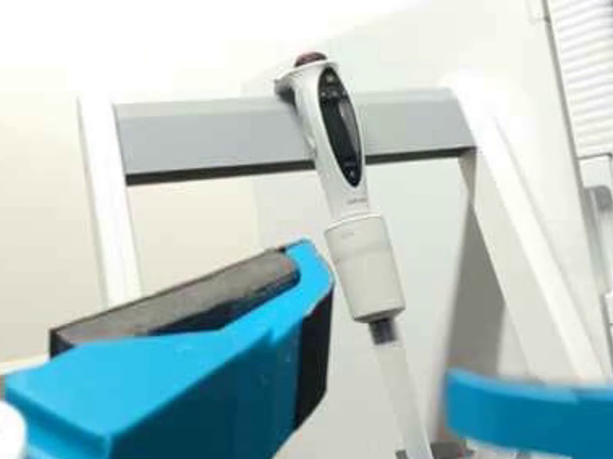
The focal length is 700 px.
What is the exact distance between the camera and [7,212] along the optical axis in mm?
854

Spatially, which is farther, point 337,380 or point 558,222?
point 337,380

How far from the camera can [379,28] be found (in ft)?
2.099

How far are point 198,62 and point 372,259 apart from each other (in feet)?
2.120

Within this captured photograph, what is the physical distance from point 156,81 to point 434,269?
20.71 inches

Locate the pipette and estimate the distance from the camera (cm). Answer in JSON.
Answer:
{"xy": [346, 201], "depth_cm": 43.3}

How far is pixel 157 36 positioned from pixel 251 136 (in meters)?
0.574

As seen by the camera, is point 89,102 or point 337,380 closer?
point 89,102

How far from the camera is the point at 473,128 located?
53.3cm

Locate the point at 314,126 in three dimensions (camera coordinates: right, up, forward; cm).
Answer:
(0.5, 6.5, 44.6)

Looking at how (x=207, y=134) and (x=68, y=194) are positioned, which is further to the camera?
(x=68, y=194)

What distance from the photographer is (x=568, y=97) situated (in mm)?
512

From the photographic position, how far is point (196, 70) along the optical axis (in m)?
0.978

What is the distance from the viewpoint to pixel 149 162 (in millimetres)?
422

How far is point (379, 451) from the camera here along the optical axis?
0.656 meters

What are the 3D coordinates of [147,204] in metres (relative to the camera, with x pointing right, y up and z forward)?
(-0.215, 0.033, 0.943)

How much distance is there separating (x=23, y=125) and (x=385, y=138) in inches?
22.29

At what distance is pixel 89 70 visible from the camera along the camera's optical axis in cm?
91.6
